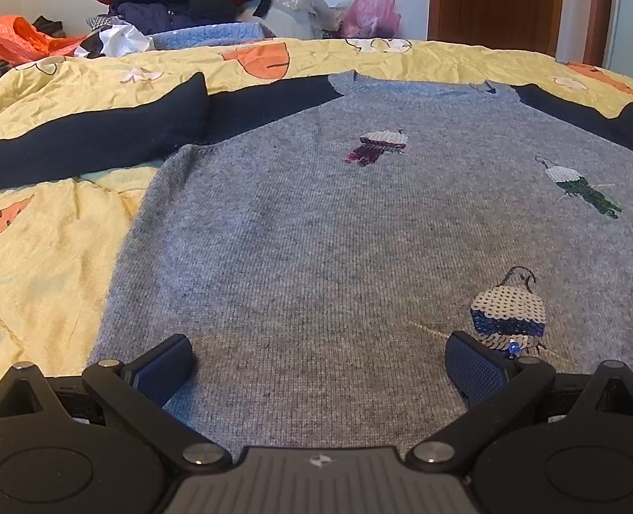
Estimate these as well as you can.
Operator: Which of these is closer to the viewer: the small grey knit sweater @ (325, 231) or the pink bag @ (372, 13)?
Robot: The small grey knit sweater.
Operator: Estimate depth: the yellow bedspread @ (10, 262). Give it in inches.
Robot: That's 7.7 inches.
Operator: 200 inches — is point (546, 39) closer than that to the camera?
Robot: yes
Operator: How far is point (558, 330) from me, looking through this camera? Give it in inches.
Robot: That's 5.9 inches.
